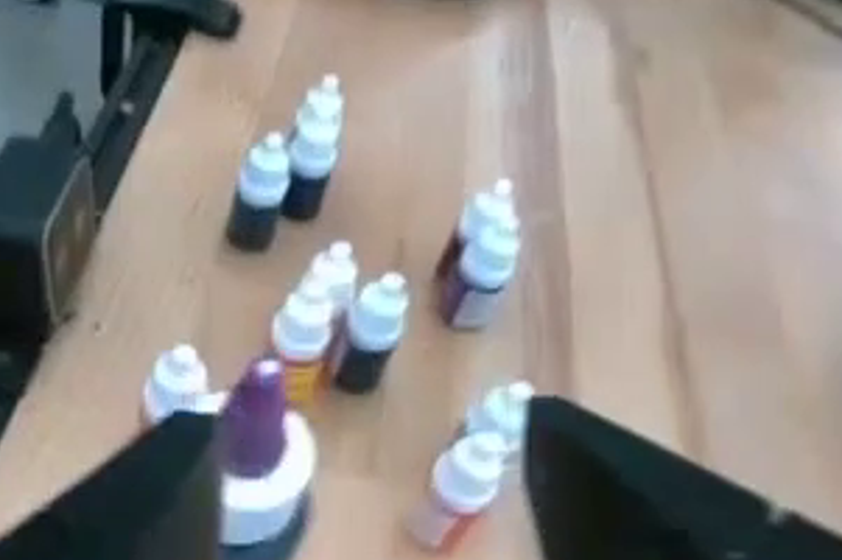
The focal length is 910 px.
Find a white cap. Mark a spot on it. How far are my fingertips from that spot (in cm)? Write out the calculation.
Where the fingertips would meet: at (379, 432), depth ≈ 10.9 cm
White cap: at (381, 309), depth ≈ 28.4 cm
Forward = object depth - fingertip depth = 28.4 - 10.9 = 17.5 cm
Right of the fingertips ≈ 1.8 cm
Down from the fingertips ≈ -0.8 cm
Total distance = sqrt(forward^2 + right^2 + down^2) = sqrt(17.5^2 + 1.8^2 + (-0.8)^2) = 17.6 cm
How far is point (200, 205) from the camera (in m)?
0.36
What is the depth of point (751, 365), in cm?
35.7
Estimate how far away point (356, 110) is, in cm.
42.1
